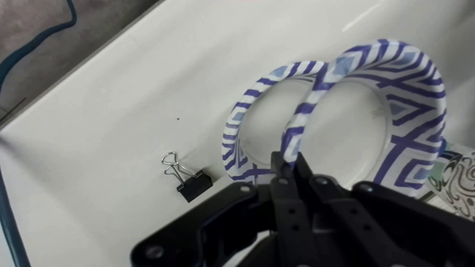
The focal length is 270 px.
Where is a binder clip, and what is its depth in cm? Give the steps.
Location: (192, 187)
Edges: (165, 153), (202, 193)
Size in pixels = √((202 − 165)² + (193 − 153)²) = 54 px
Physical size ≈ 5.6 cm
Distance = focal length × physical size ÷ size in pixels = 270 × 5.6 ÷ 54 = 28.0 cm
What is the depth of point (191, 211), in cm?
10.6
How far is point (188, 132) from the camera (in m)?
0.266
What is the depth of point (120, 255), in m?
0.309
